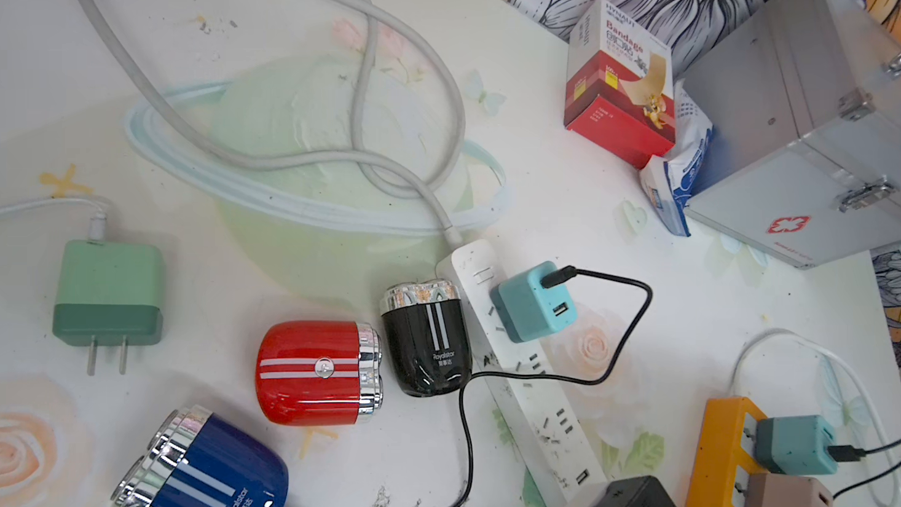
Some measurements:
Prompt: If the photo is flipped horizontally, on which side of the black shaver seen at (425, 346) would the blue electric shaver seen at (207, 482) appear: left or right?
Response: right

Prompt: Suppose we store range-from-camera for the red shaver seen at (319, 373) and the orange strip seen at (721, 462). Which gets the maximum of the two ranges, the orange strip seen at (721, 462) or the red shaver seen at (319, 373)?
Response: the orange strip

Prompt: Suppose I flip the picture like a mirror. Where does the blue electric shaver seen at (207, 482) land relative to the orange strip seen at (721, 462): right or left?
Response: right

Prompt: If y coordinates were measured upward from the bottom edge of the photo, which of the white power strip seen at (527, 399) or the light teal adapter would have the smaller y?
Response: the white power strip

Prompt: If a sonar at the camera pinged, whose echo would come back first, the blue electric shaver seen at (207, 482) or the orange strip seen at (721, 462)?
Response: the blue electric shaver

